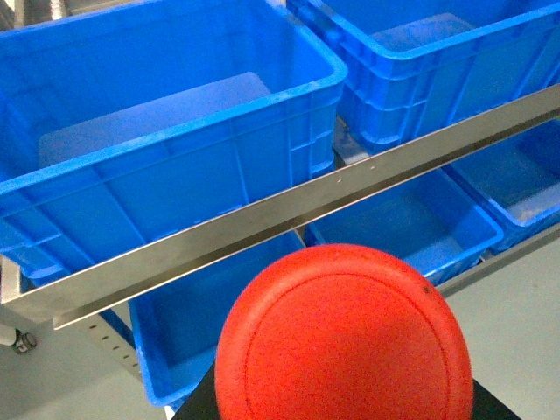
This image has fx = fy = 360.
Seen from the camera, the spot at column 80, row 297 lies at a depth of 435 mm.
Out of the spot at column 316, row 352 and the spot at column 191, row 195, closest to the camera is the spot at column 316, row 352.
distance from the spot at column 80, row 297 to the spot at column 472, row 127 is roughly 621 mm
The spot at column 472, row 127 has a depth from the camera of 568 mm.
